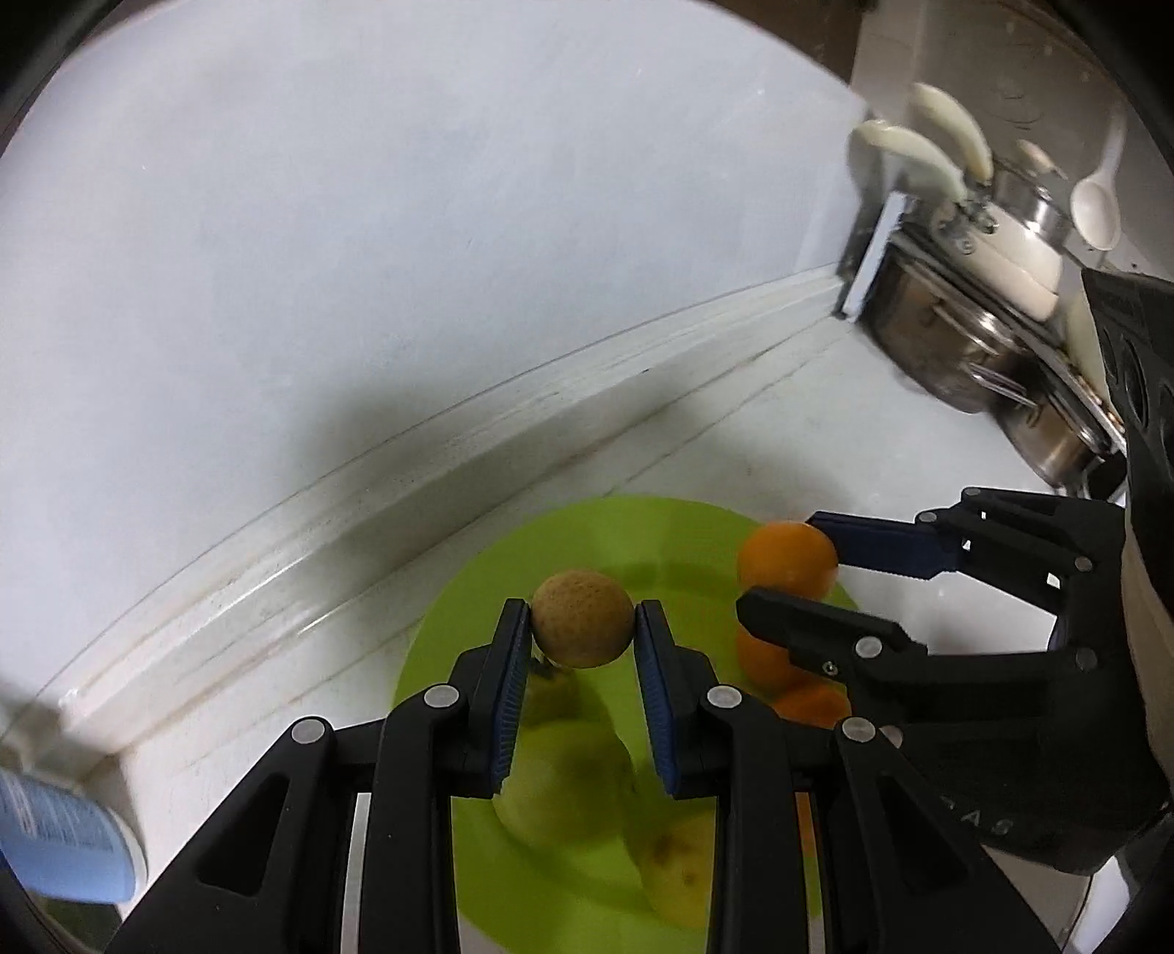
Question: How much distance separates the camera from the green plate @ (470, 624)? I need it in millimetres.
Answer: About 178 mm

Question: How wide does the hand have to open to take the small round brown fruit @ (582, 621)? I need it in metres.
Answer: About 0.027 m

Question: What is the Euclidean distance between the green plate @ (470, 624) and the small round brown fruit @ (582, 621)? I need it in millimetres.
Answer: About 84 mm

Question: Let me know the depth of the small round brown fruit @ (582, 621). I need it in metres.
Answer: About 0.111 m

